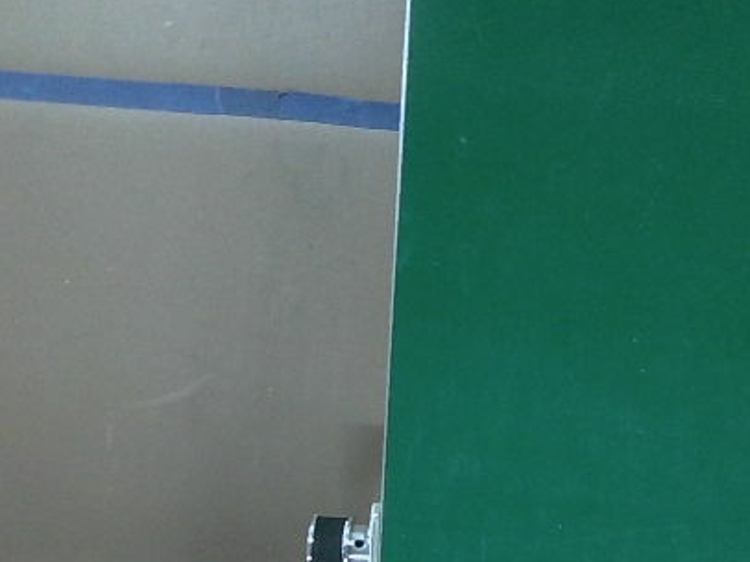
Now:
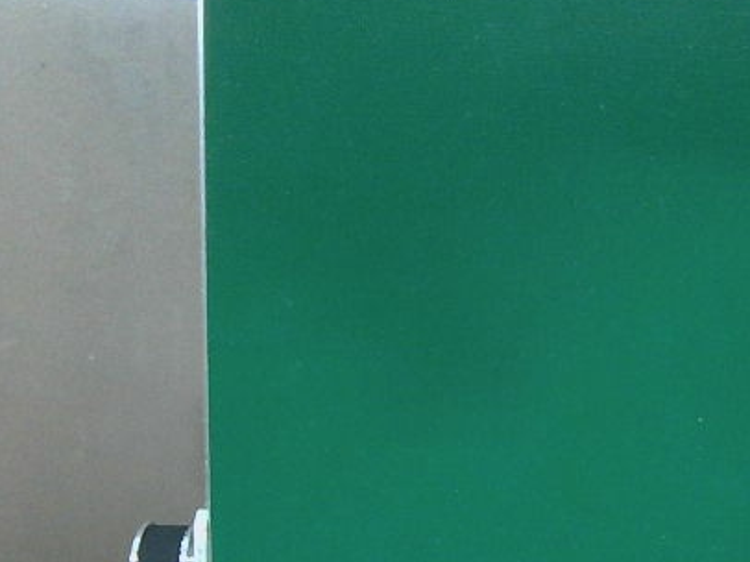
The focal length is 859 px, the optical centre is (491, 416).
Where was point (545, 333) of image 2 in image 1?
[624, 386]
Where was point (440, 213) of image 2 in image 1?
[555, 301]
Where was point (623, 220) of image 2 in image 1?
[681, 310]
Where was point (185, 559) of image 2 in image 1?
[346, 542]
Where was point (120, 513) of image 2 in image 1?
[284, 509]
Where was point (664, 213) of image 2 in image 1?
[710, 306]
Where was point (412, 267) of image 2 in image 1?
[534, 337]
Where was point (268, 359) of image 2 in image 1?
[432, 397]
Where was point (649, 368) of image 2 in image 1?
[696, 413]
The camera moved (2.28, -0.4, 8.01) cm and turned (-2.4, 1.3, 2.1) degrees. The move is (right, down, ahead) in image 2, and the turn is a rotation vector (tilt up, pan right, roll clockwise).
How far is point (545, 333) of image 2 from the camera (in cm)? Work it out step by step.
In image 1: (624, 386)
Lens distortion: small
Corrected for the turn = (624, 386) rotated by (2.4, -1.3, -2.1) degrees = (603, 346)
Parallax in x = 603 - 545 = 58 px
Pixels from centre = 603 - 491 = 112 px
Depth = (focal length * move right - pixels from centre * move ahead) / parallax = (859 * 2.28 - 112 * 8.01) / 58 = (1958.52 - 897.12) / 58 = 1061.4 / 58 = 18.3 cm
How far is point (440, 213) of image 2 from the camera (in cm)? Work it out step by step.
In image 1: (555, 301)
Lens distortion: small
Corrected for the turn = (555, 301) rotated by (2.4, -1.3, -2.1) degrees = (531, 262)
Parallax in x = 531 - 440 = 91 px
Pixels from centre = 531 - 491 = 40 px
Depth = (focal length * move right - pixels from centre * move ahead) / parallax = (859 * 2.28 - 40 * 8.01) / 91 = (1958.52 - 320.4) / 91 = 1638.12 / 91 = 18.0 cm
